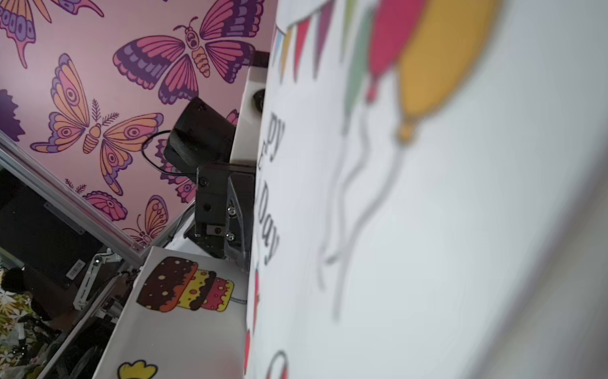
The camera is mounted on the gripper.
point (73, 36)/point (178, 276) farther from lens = point (73, 36)
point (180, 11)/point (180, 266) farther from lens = point (180, 11)
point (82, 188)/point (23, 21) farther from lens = point (82, 188)
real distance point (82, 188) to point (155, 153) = 7 inches
